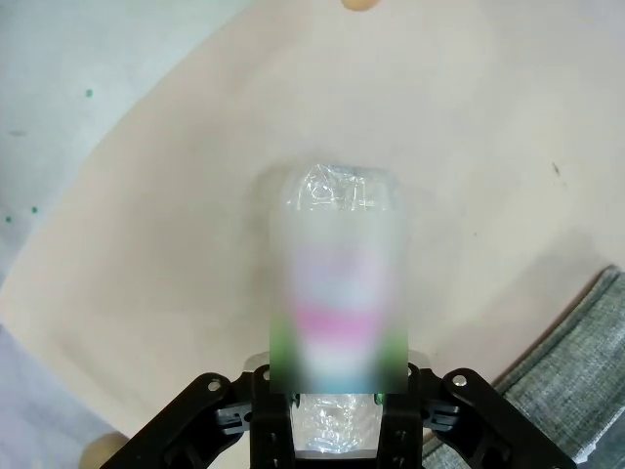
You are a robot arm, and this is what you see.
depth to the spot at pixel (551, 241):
7.7 inches.
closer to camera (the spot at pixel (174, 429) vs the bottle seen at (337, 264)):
The spot at pixel (174, 429).
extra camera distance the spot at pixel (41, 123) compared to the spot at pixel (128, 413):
25.4 inches.
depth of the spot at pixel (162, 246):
6.2 inches.
